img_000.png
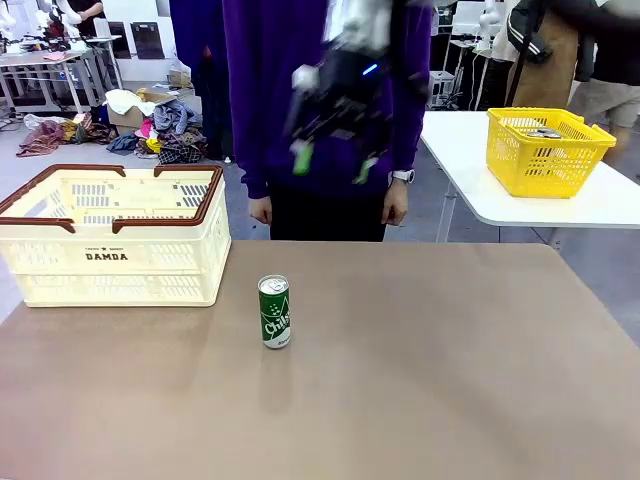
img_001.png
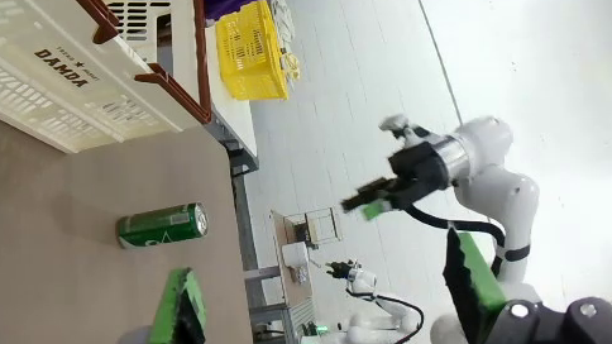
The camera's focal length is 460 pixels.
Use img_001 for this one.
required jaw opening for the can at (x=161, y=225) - 5 centimetres
